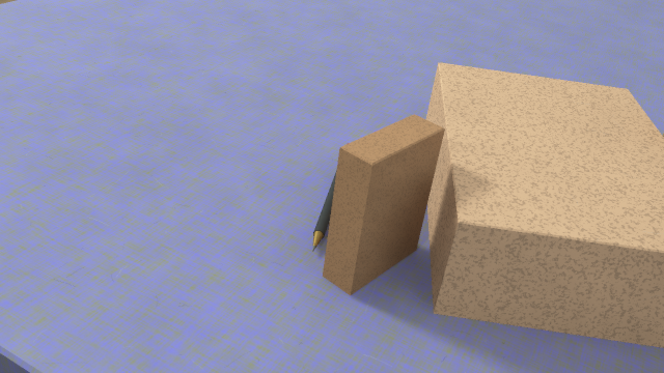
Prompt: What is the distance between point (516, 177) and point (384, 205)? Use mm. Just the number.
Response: 80

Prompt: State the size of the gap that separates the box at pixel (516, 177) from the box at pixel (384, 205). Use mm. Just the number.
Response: 8

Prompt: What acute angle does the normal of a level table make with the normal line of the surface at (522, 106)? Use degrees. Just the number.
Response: 0

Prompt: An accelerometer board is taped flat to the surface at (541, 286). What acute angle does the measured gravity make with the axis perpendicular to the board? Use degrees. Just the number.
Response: 90

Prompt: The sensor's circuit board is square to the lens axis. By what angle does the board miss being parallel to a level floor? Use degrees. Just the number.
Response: 57

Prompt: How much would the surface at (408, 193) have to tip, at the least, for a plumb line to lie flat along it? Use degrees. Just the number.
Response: 0

